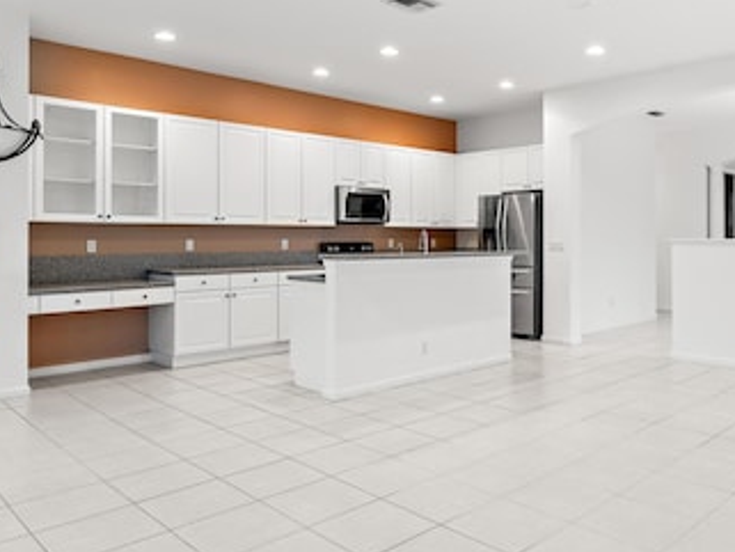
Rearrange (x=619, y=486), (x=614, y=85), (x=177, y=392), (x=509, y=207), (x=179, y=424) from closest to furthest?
(x=619, y=486)
(x=179, y=424)
(x=177, y=392)
(x=614, y=85)
(x=509, y=207)

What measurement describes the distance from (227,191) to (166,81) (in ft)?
3.98

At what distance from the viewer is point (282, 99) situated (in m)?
7.54

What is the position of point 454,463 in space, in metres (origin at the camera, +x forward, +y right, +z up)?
(3.55, 0.49, -1.01)

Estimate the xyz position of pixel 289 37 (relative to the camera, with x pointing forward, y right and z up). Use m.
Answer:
(5.67, -0.63, 2.04)

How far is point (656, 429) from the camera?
3.95 metres

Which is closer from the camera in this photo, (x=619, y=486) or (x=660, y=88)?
(x=619, y=486)

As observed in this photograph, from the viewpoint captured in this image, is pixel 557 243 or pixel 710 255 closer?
pixel 710 255

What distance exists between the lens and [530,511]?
2.90 metres

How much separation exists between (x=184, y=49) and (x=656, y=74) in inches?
179

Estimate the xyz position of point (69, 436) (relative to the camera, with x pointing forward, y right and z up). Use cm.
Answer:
(442, -177, -97)

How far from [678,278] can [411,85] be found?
356 centimetres

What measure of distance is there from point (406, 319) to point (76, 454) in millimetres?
2521

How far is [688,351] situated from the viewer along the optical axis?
5984mm

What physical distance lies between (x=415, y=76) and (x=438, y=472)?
4620mm

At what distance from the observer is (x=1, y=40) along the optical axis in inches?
208

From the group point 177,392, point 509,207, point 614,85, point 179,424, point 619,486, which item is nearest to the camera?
point 619,486

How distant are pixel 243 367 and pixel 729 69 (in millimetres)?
5299

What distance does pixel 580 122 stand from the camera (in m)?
6.91

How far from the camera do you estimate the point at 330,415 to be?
462cm

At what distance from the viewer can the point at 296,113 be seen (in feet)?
25.1

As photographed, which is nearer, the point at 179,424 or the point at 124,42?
the point at 179,424

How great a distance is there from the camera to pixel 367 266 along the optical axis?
524cm
